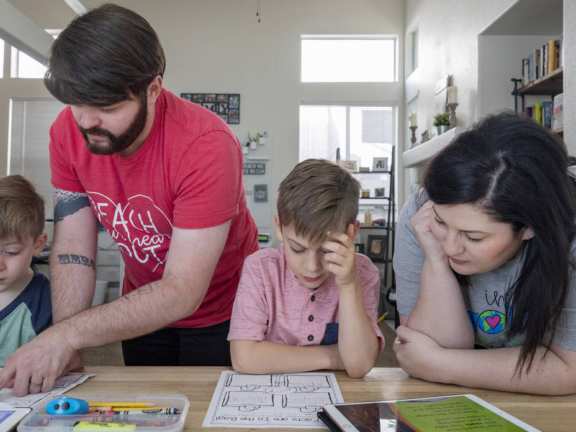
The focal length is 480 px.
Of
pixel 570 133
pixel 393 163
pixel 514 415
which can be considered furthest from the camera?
pixel 393 163

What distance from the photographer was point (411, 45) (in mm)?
5956

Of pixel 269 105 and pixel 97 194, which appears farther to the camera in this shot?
pixel 269 105

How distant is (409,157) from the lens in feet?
17.6

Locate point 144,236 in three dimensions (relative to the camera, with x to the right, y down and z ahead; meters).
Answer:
(-0.35, 0.05, 1.16)

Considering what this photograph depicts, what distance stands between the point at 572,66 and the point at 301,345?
8.01ft

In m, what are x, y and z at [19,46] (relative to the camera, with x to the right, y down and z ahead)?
(-1.86, -1.18, 3.31)

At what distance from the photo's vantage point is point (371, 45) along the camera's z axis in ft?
20.2

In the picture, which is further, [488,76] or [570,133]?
[488,76]

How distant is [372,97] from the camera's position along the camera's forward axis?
604 cm

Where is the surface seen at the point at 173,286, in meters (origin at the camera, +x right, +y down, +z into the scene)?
(-0.23, 0.14, 0.98)

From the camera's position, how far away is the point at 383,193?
5997 millimetres

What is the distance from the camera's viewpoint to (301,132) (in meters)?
6.08

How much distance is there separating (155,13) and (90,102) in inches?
227

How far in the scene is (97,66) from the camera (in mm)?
876

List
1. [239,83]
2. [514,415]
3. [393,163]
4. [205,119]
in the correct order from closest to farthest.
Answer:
[514,415] → [205,119] → [393,163] → [239,83]

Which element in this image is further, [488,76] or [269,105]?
[269,105]

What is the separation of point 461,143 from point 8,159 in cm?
633

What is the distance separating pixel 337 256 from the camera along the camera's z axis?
0.94m

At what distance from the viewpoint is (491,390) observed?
856 mm

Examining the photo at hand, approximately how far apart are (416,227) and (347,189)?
0.17m

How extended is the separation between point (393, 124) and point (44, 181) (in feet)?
14.5

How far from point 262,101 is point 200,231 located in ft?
17.0
